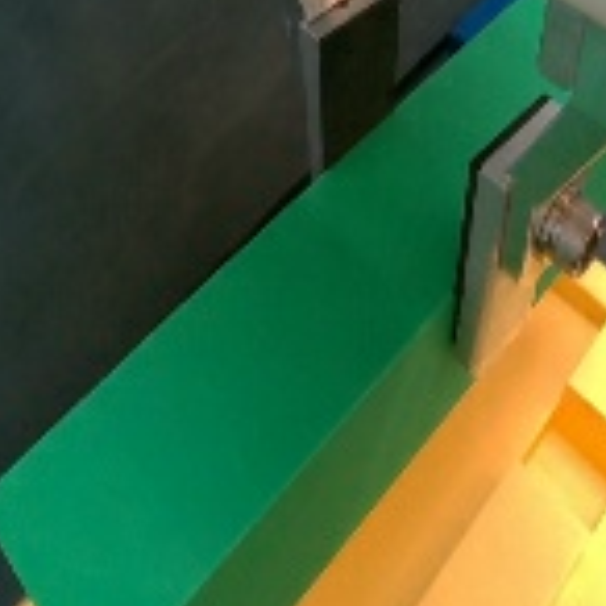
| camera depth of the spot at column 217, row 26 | 13.4 inches |
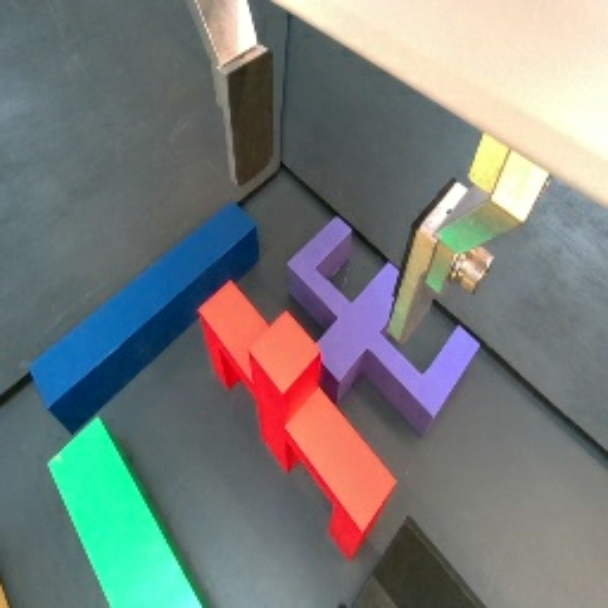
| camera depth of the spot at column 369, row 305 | 12.3 inches |
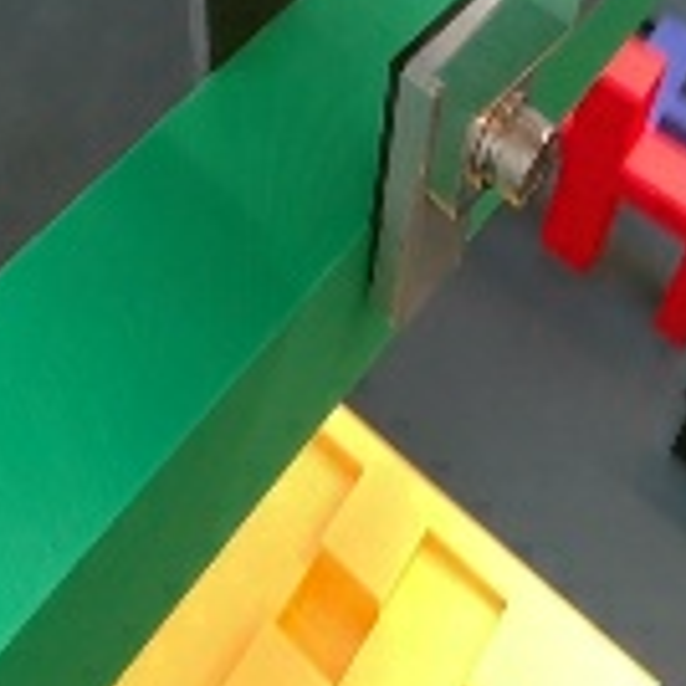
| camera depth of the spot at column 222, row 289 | 5.3 inches |
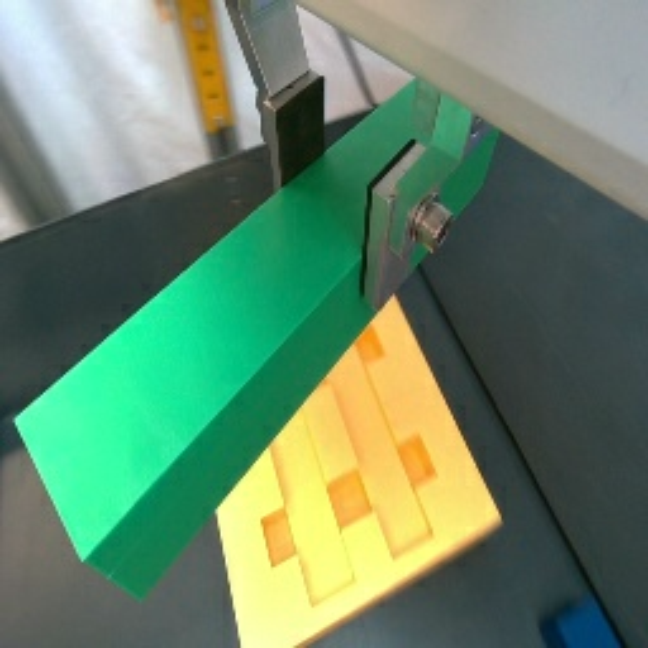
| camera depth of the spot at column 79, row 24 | 16.0 inches |
